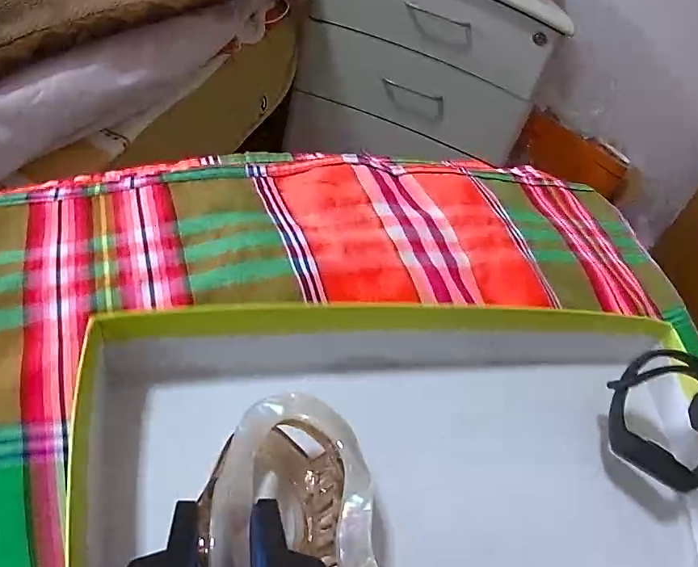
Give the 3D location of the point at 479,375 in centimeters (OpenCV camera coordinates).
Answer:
(5.6, 3.6, 20.4)

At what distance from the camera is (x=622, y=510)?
184mm

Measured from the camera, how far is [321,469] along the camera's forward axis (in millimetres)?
135

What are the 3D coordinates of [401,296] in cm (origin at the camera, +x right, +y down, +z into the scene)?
(2.2, 0.5, 21.2)

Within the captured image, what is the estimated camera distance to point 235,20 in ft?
1.883

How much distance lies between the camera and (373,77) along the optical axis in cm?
79.2

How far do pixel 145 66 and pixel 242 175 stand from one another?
11.48 inches

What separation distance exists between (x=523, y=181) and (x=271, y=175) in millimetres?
184

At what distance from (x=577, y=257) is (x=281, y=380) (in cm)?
21.3

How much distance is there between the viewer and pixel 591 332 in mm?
220

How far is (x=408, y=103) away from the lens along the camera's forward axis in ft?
2.662

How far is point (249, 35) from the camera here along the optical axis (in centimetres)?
66.2

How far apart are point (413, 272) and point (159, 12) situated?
390 mm

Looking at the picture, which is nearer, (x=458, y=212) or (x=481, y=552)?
(x=481, y=552)

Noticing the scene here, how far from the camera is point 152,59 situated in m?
0.442

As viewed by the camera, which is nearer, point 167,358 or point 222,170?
point 167,358

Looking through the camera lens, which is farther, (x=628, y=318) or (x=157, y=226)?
(x=628, y=318)
